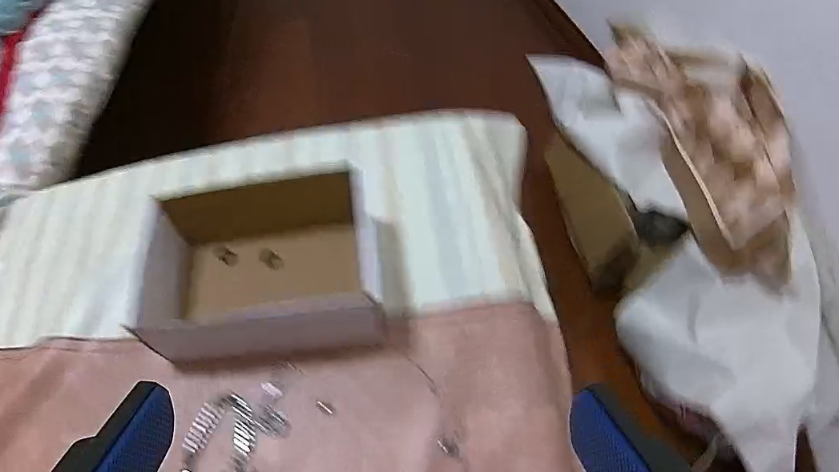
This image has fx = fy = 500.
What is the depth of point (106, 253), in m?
0.452
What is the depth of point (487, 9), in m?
1.443
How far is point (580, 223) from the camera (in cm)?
81.1
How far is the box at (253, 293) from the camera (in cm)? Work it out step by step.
Physical size ≈ 13.8 cm
Edges: (242, 185), (260, 355)
Size in pixels = sqrt((260 - 242)^2 + (355 - 185)^2) = 171 px
Depth = focal length * physical size / size in pixels = 500 * 13.8 / 171 = 40.4 cm
